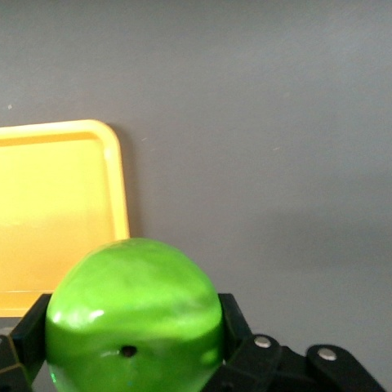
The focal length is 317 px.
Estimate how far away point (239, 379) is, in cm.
8.5
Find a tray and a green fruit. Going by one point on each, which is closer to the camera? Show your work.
Tray: at (116, 175), depth ≈ 39.1 cm
Green fruit: at (133, 323), depth ≈ 12.1 cm
Compare the depths: 12.1 < 39.1
Answer: green fruit
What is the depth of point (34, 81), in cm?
40.2
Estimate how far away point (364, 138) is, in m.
0.382
